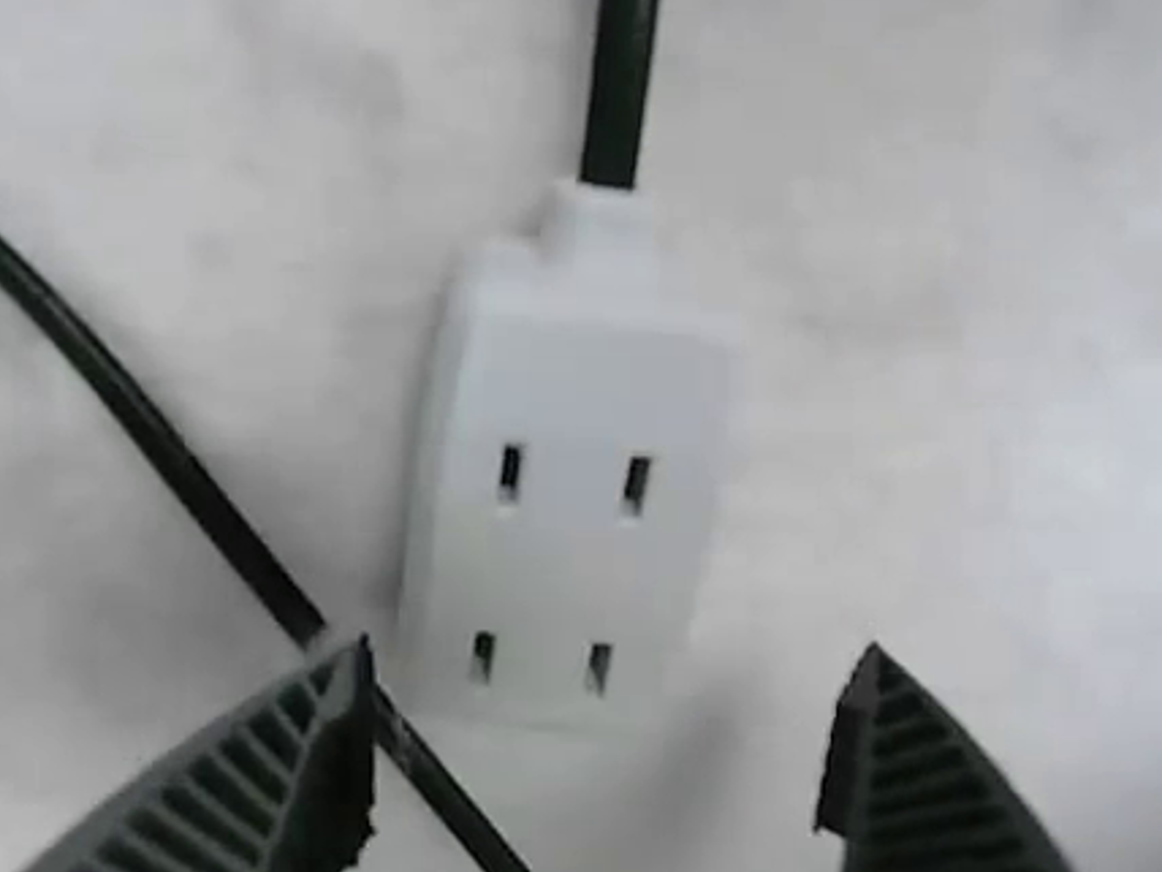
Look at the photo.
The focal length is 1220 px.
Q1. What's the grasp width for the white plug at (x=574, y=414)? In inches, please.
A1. Maybe 1.3 inches.

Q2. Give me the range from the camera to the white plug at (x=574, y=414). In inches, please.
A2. About 5.1 inches from the camera.

